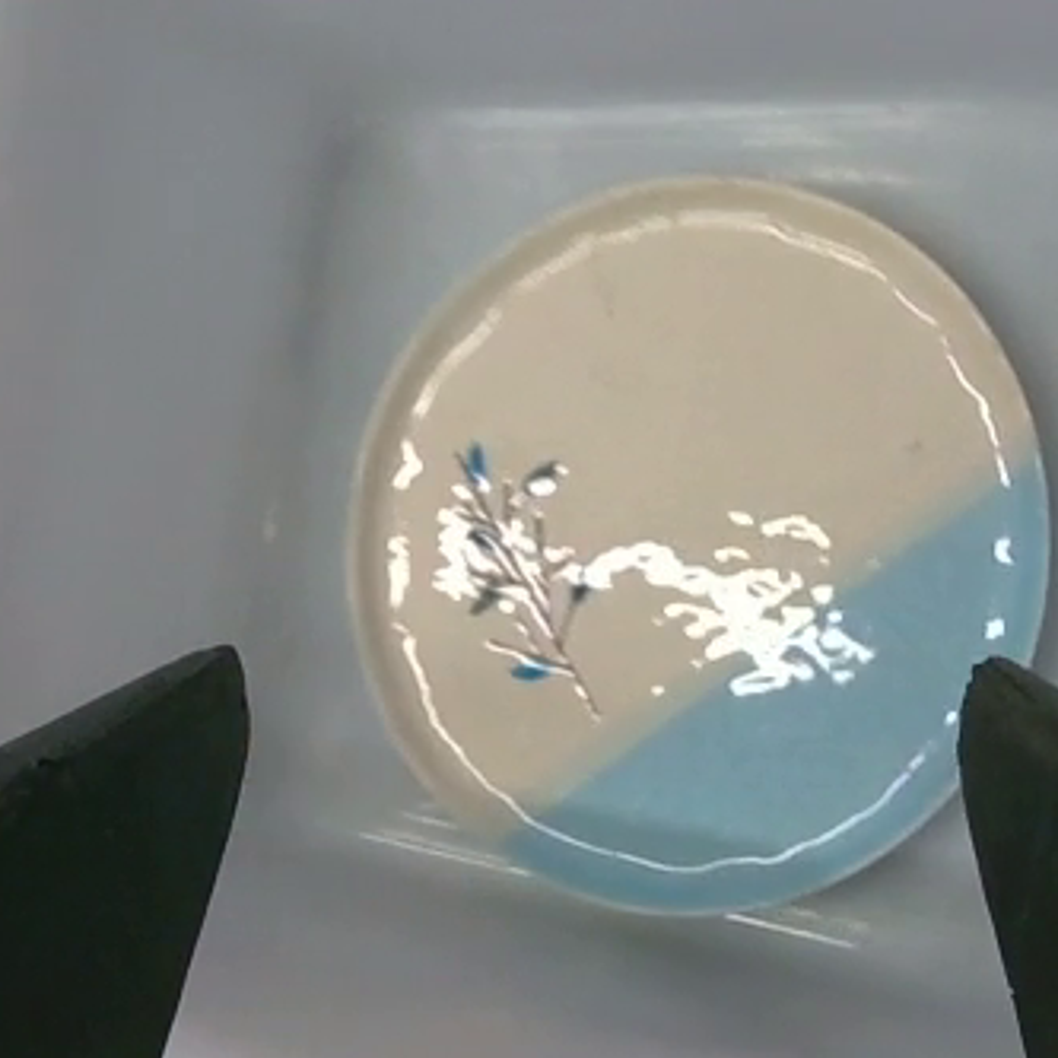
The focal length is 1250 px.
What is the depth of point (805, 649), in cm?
34.7
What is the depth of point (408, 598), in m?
0.391
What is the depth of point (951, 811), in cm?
33.3
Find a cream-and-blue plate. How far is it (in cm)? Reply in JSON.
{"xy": [694, 538], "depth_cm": 36.3}
